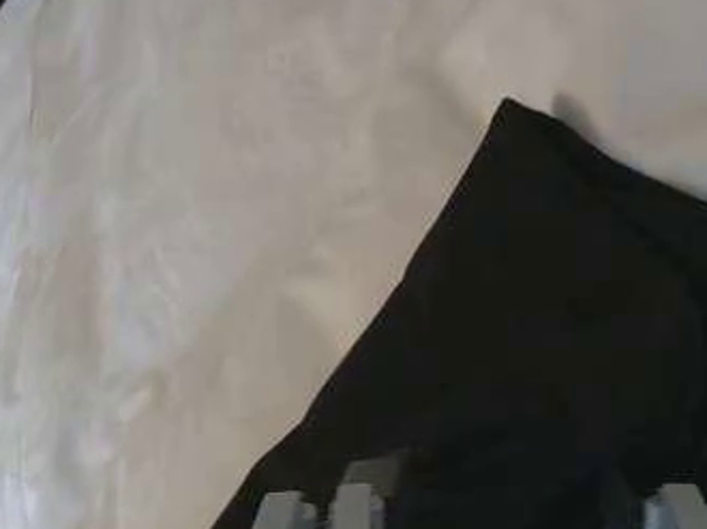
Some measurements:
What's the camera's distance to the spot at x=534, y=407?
24.6 cm
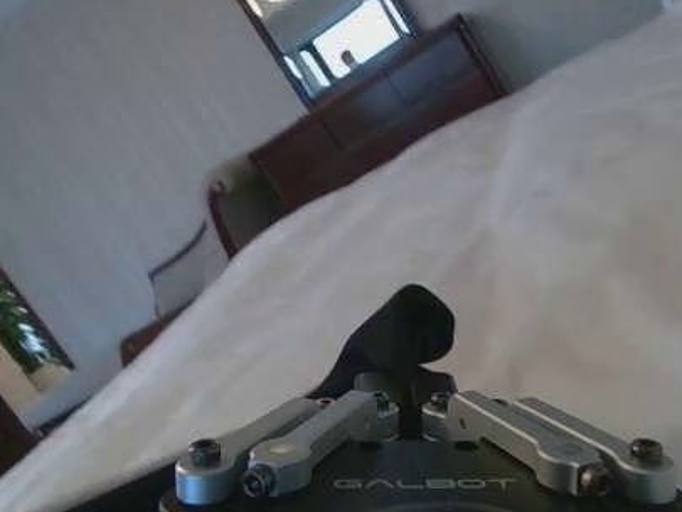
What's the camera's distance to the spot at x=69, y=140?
385.8 cm
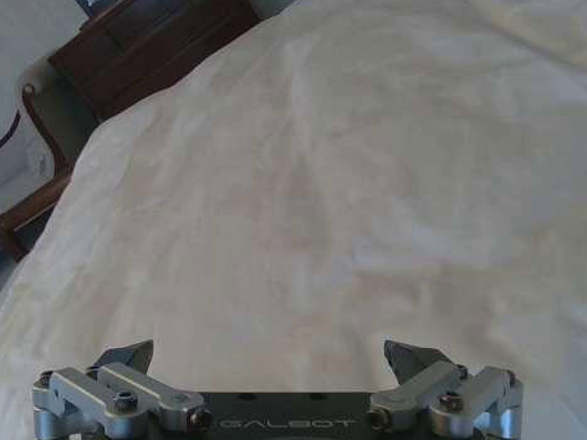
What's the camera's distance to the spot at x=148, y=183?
86.5 cm
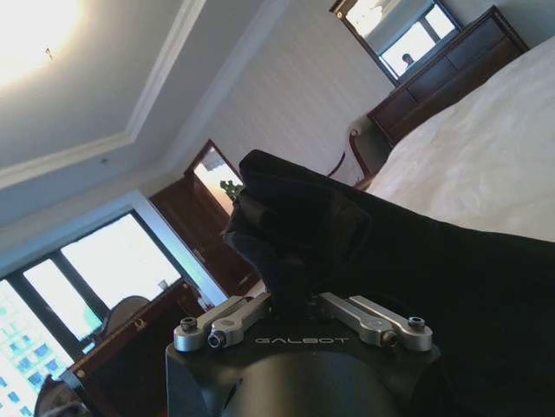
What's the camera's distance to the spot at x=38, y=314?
380.9 cm
